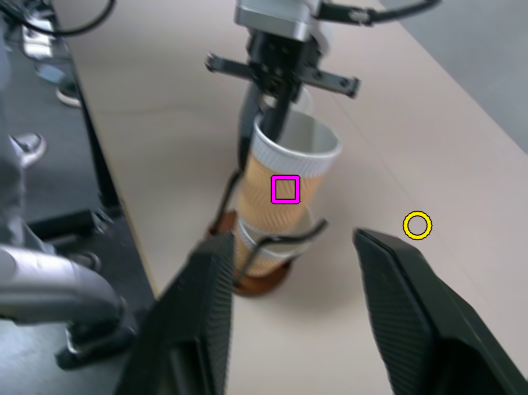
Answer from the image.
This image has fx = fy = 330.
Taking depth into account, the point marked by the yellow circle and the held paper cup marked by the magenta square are 307 mm apart.
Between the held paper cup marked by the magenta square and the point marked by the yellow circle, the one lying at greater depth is the point marked by the yellow circle.
